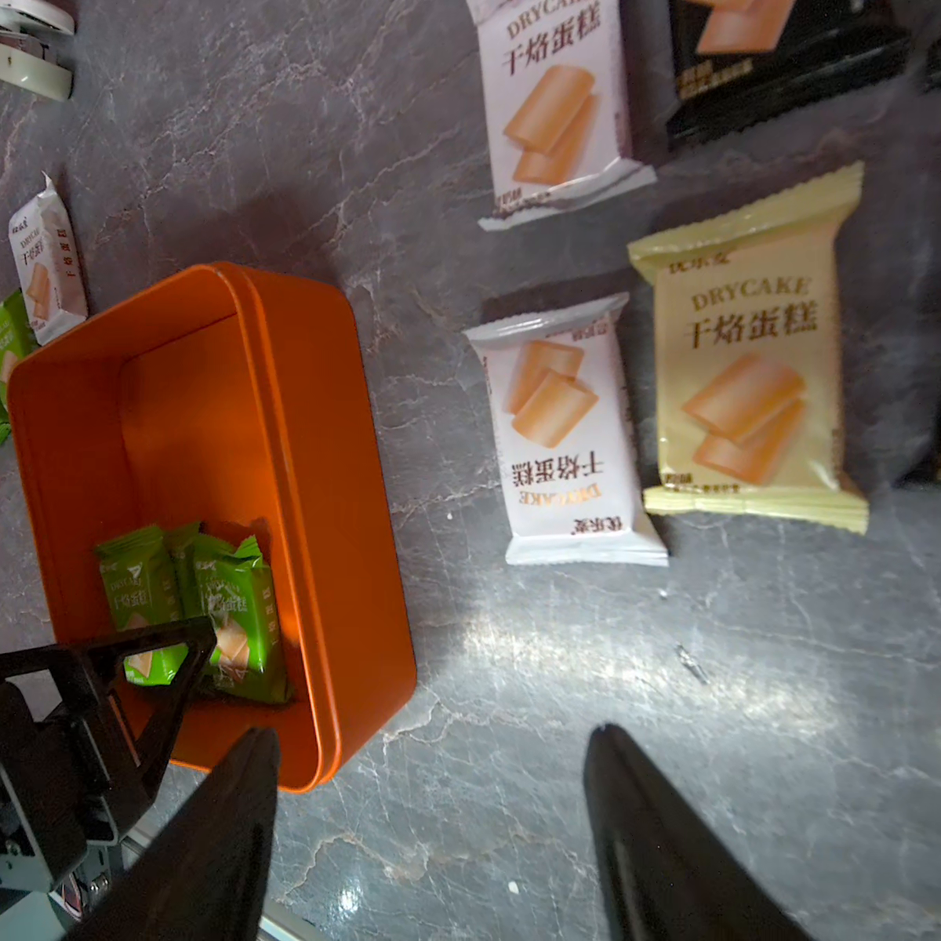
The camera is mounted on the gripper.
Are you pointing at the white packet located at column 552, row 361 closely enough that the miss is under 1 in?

no

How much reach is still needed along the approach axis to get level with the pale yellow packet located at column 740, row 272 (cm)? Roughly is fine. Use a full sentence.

The approach-axis offset between the TCP and the pale yellow packet located at column 740, row 272 is 9 cm.

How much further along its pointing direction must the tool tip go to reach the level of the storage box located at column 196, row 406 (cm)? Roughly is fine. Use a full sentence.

The axial distance from the jaws to the storage box located at column 196, row 406 is 21 cm.

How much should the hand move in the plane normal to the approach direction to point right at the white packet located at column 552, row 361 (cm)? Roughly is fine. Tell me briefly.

You'd move 4 cm right and 4 cm up.

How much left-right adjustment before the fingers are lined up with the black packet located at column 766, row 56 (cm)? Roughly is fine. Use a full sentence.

Seen from the wrist camera, the black packet located at column 766, row 56 is offset from the fingertips by 9 cm right.

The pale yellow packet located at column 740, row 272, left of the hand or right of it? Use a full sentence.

Relative to the end effector, the pale yellow packet located at column 740, row 272 falls on the right.

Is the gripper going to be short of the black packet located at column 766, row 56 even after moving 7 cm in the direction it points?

yes

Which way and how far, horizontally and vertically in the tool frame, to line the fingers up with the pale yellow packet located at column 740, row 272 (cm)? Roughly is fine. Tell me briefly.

You'd move 8 cm right and 7 cm up.

